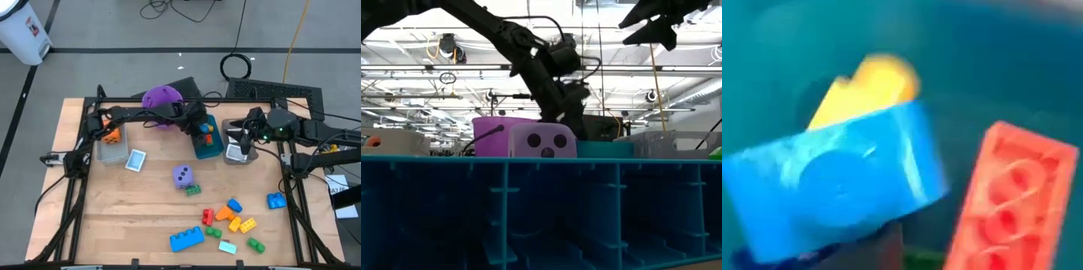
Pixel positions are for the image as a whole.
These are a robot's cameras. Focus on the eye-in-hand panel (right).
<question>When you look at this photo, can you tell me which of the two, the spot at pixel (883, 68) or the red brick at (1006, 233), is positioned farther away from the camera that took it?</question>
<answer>the spot at pixel (883, 68)</answer>
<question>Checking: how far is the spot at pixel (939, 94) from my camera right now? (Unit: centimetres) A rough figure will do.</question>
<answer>18 cm</answer>
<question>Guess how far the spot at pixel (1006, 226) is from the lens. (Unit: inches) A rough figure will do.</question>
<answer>5 in</answer>
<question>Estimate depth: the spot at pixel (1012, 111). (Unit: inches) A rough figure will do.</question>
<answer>7 in</answer>
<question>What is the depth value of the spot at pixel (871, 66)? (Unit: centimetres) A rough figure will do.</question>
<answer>16 cm</answer>
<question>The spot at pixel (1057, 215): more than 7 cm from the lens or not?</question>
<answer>yes</answer>
